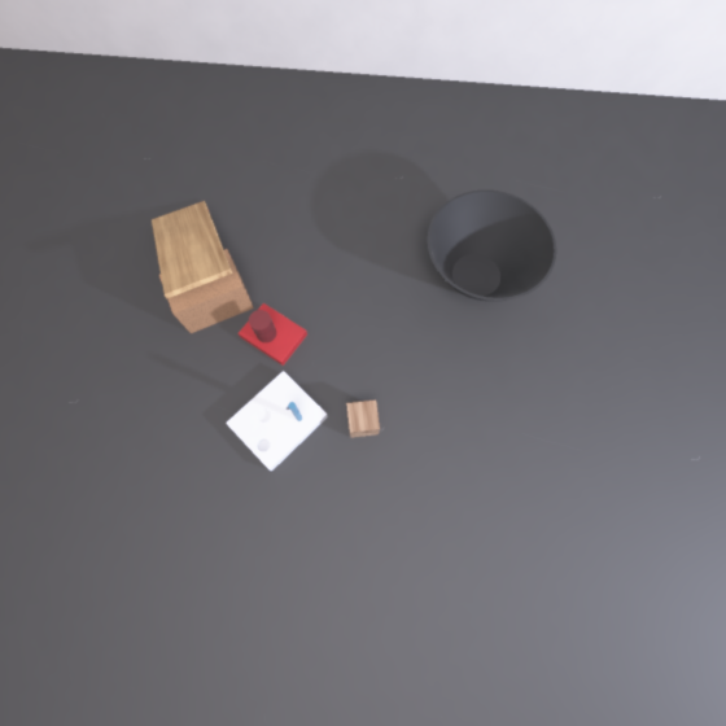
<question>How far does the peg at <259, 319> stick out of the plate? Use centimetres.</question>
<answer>approximately 4.2 cm</answer>
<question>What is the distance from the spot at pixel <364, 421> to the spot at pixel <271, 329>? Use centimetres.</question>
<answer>approximately 16.2 cm</answer>
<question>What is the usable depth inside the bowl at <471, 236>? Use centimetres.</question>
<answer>approximately 7.8 cm</answer>
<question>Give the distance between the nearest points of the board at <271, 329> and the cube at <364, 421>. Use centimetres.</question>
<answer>approximately 10.3 cm</answer>
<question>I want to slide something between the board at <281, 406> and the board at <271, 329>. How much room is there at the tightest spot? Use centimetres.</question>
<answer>approximately 1.3 cm</answer>
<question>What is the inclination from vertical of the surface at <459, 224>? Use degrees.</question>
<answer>approximately 29 degrees</answer>
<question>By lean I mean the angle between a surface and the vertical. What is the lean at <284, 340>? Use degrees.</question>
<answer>approximately 90 degrees</answer>
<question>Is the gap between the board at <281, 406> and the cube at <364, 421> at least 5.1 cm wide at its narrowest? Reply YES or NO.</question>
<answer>NO</answer>
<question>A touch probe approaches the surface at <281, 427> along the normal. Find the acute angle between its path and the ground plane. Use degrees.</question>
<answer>approximately 90 degrees</answer>
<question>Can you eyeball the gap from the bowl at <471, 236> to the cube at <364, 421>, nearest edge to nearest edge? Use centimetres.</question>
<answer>approximately 16.3 cm</answer>
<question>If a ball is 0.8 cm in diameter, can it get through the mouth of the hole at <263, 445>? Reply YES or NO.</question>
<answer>YES</answer>
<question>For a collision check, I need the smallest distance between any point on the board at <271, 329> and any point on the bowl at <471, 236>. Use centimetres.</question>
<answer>approximately 18.2 cm</answer>
